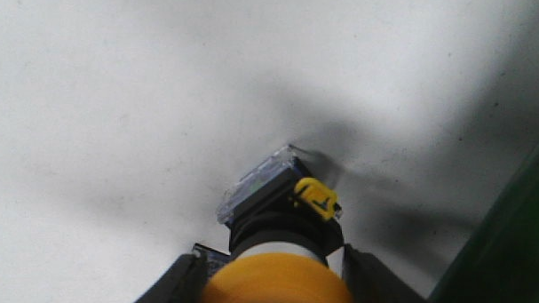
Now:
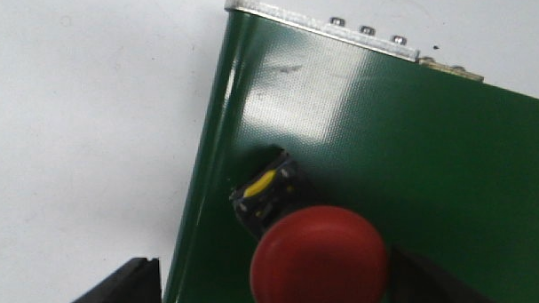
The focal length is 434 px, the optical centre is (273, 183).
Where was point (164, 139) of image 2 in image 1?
[395, 76]
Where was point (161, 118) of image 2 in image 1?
[401, 42]
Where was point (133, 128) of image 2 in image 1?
[353, 52]
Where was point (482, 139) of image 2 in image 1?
out of view
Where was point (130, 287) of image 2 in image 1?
on the gripper
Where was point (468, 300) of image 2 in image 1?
on the gripper
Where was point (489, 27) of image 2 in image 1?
out of view
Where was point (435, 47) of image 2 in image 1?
out of view
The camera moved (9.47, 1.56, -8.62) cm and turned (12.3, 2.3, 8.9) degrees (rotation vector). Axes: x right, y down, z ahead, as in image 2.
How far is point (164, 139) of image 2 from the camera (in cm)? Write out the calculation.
Match in image 1: (395, 76)
Lens distortion: small
Without the rotation = (395, 76) rotated by (-12.3, -2.3, -8.9) degrees = (363, 156)
Parallax in x = 363 − 164 = 199 px
Pixels from centre = 363 − 273 = 90 px
Depth = (focal length × move right − pixels from centre × move ahead) / parallax = (434 × 9.47 − 90 × (-8.62)) / 199 = (4109.98 − (-775.8)) / 199 = 4885.78 / 199 = 24.6 cm
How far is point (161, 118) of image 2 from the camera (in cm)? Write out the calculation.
Match in image 1: (401, 42)
Lens distortion: small
Without the rotation = (401, 42) rotated by (-12.3, -2.3, -8.9) degrees = (362, 125)
Parallax in x = 362 − 161 = 201 px
Pixels from centre = 362 − 273 = 89 px
Depth = (focal length × move right − pixels from centre × move ahead) / parallax = (434 × 9.47 − 89 × (-8.62)) / 201 = (4109.98 − (-767.18)) / 201 = 4877.16 / 201 = 24.3 cm
